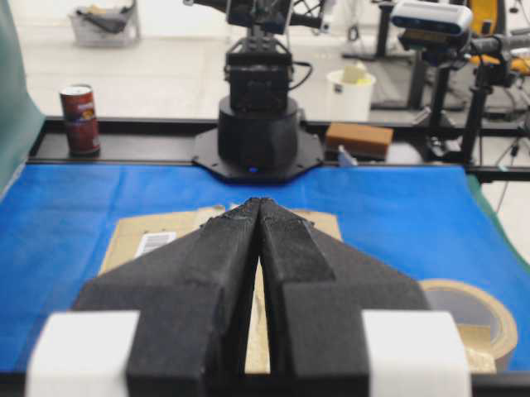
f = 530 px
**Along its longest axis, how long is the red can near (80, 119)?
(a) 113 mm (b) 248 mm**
(a)

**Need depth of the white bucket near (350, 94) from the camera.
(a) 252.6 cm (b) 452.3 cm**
(a)

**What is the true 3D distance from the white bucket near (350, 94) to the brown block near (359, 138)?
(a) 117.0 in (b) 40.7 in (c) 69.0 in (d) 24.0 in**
(c)

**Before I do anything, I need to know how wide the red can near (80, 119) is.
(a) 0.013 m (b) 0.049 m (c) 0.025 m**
(b)

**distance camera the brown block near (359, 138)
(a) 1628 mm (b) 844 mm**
(b)

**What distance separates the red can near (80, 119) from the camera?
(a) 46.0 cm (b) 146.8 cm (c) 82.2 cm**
(c)

